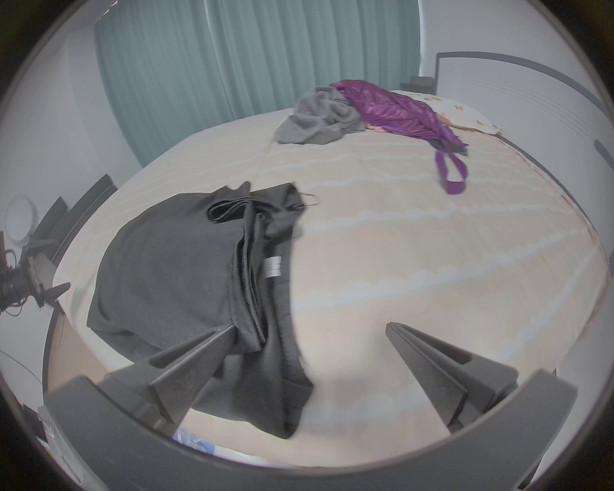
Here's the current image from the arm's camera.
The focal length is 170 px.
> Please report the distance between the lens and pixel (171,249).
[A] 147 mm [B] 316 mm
[A]
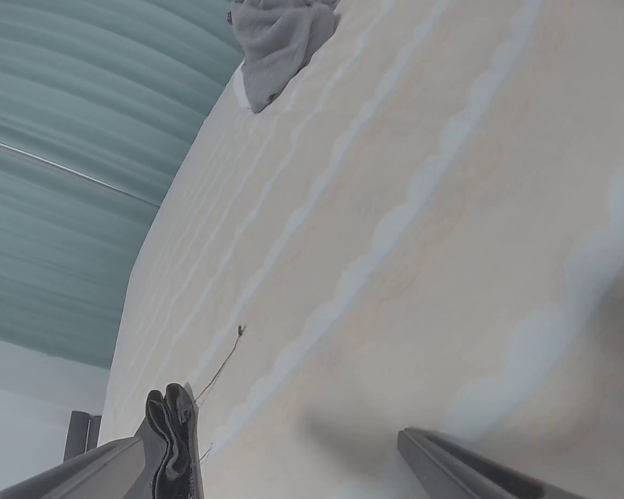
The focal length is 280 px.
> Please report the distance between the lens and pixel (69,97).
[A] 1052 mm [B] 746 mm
[A]
